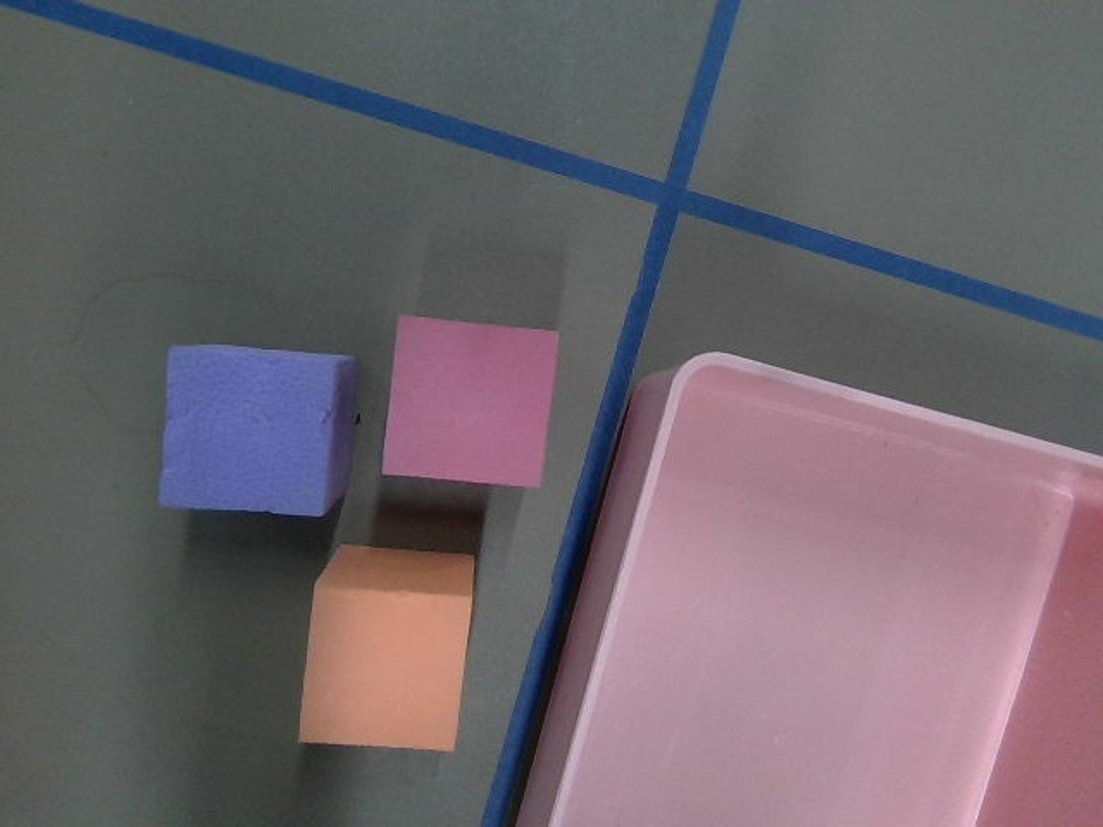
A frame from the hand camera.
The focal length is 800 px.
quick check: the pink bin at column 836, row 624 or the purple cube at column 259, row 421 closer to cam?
The purple cube
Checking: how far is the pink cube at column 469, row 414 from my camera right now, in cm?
Roughly 29.7cm
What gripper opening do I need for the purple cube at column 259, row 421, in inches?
Roughly 2.7in
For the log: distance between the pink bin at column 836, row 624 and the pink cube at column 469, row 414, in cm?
Roughly 21.1cm
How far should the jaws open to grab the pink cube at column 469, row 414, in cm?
Roughly 5.9cm
